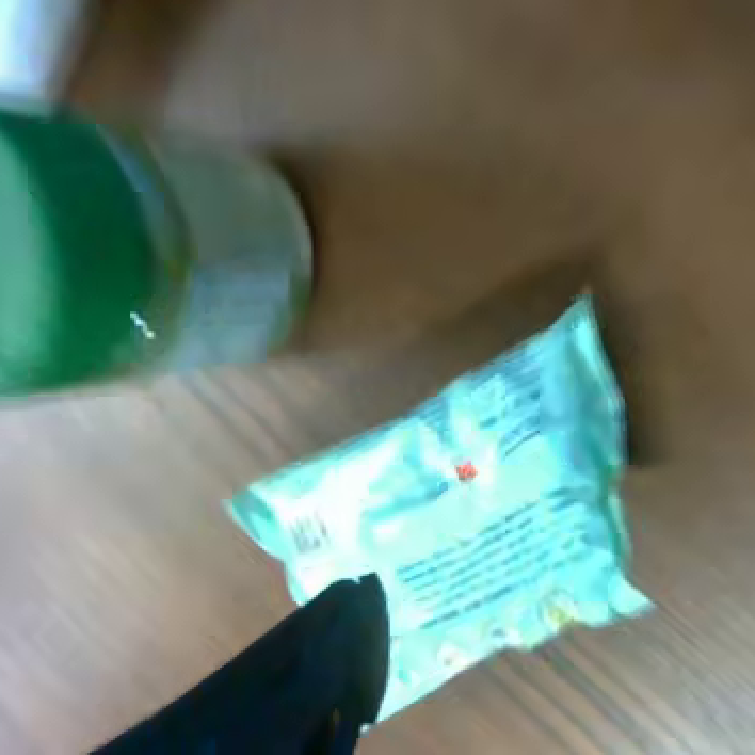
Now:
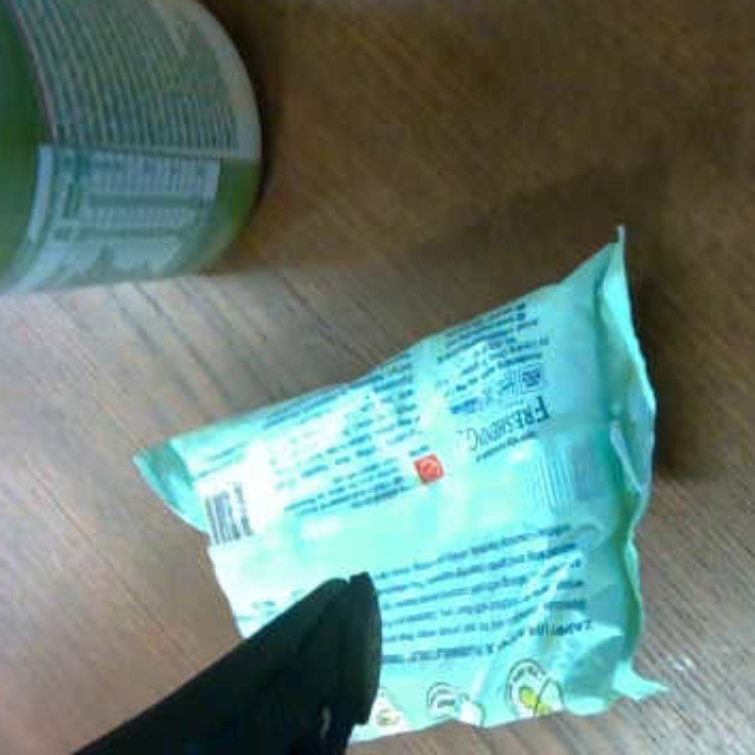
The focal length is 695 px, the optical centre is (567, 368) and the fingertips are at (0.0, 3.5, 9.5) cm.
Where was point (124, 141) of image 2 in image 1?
[236, 263]
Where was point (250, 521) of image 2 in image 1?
[328, 533]
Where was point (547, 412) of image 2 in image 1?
[546, 417]
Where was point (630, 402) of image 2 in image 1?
[602, 404]
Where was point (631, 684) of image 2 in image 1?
[625, 596]
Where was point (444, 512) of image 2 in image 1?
[480, 499]
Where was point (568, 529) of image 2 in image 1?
[571, 490]
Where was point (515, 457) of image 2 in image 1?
[528, 451]
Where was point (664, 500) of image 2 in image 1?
[637, 479]
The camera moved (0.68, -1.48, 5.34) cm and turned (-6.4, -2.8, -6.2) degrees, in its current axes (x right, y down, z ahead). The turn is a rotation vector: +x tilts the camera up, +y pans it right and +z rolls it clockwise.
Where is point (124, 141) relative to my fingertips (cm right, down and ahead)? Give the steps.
Same point in image 1: (236, 263)
Lens distortion: small
With the camera's turn undone = (236, 263) rotated by (6.4, 2.8, 6.2) degrees = (286, 151)
Disparity in x = 286 - 124 = 162 px
Pixels from centre = 286 - 567 = -281 px
Depth = (focal length * move right - pixels from centre * move ahead) / disparity = (695 * 0.68 - (-281) * 5.34) / 162 = (472.6 - (-1500.54)) / 162 = 1973.14 / 162 = 12.2 cm
Right of the camera = (x - centre x) * depth / focal length = (124 - 567) * 12.2 / 695 = -7.8 cm
Down from the camera = (y - centre y) * depth / focal length = (141 - 368) * 12.2 / 695 = -4.0 cm
Offset = (right, down, depth) - fingertips = (-7.8, -4.0, 12.2) - (0.0, 3.5, 9.5) = (-7.8, -7.5, 2.7) cm
Between the fingers? no
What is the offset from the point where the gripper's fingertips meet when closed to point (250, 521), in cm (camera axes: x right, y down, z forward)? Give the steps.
Same point in image 1: (328, 533)
Lens distortion: small
With the camera's turn undone = (328, 533) rotated by (6.4, 2.8, 6.2) degrees = (358, 427)
Disparity in x = 358 - 250 = 108 px
Pixels from centre = 358 - 567 = -209 px
Depth = (focal length * move right - pixels from centre * move ahead) / disparity = (695 * 0.68 - (-209) * 5.34) / 108 = (472.6 - (-1116.06)) / 108 = 1588.66 / 108 = 14.7 cm
Right of the camera = (x - centre x) * depth / focal length = (250 - 567) * 14.7 / 695 = -6.7 cm
Down from the camera = (y - centre y) * depth / focal length = (521 - 368) * 14.7 / 695 = 3.2 cm
Offset = (right, down, depth) - fingertips = (-6.7, 3.2, 14.7) - (0.0, 3.5, 9.5) = (-6.7, -0.3, 5.2) cm
Between the fingers? no
